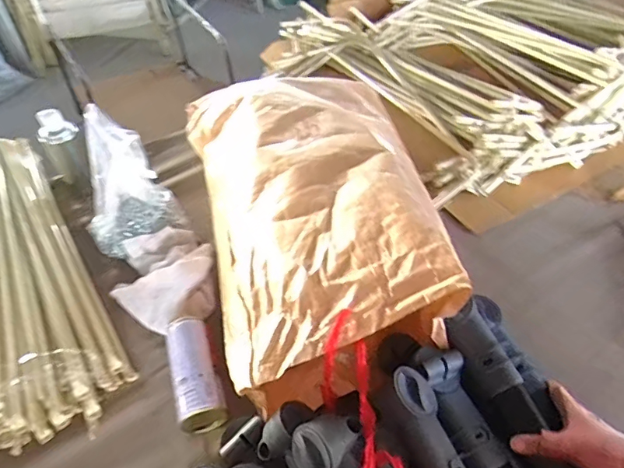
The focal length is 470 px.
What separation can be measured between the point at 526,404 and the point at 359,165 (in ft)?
1.246

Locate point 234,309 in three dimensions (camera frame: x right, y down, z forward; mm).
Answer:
(-107, 104, 658)

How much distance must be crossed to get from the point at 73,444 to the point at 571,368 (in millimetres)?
751

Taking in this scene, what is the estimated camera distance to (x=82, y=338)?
0.742 m

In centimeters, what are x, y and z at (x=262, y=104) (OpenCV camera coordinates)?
(-8.7, -22.9, 84.5)

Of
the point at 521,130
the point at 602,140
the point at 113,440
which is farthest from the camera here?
the point at 602,140

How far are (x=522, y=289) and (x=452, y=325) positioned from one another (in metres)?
0.242

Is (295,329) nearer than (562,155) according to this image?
Yes

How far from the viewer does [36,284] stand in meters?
0.801

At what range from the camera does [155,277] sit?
0.808m

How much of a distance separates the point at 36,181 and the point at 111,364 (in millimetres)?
499

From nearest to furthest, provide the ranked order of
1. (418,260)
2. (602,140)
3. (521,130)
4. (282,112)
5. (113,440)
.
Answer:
(418,260) < (113,440) < (282,112) < (521,130) < (602,140)

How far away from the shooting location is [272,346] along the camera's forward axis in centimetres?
57.4

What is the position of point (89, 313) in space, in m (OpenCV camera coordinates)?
(-0.363, 0.131, 0.784)

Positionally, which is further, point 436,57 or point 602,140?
point 436,57

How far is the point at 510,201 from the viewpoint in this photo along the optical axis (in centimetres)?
99.0

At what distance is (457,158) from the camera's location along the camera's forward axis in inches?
37.79

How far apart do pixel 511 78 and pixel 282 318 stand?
40.02 inches

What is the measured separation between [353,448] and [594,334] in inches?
19.06

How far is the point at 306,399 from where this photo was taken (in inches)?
26.13

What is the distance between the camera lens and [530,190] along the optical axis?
1004 millimetres

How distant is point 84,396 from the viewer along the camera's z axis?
68.7 cm

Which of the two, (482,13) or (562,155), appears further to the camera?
(482,13)
